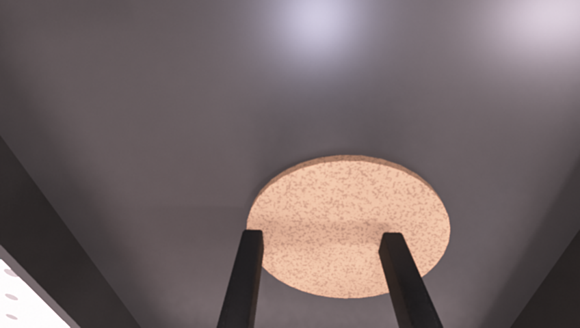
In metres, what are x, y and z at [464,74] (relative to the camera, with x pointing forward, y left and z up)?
(0.085, -0.053, 0.027)

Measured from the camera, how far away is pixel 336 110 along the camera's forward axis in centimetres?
9.5

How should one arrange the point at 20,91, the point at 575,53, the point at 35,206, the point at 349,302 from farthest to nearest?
the point at 349,302 → the point at 35,206 → the point at 20,91 → the point at 575,53

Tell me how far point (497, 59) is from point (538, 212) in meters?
0.069

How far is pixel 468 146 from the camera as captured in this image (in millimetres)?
98

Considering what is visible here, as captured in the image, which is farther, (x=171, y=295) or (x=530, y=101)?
(x=171, y=295)

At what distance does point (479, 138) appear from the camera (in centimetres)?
9.6

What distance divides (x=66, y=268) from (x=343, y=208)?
5.66 inches

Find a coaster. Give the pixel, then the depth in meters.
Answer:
[345, 223], 0.119 meters

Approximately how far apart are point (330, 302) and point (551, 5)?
0.155m

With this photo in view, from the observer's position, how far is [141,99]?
0.100 meters

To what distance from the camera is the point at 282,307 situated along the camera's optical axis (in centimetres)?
16.8

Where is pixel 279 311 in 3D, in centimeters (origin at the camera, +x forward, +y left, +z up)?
(17.2, 0.6, -9.0)

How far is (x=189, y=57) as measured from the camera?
0.295 ft

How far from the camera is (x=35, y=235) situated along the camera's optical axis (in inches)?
5.07

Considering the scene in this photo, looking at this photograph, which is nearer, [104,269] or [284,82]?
[284,82]

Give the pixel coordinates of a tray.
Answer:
[260, 96]

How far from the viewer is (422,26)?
3.11 inches

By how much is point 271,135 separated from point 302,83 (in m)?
0.023
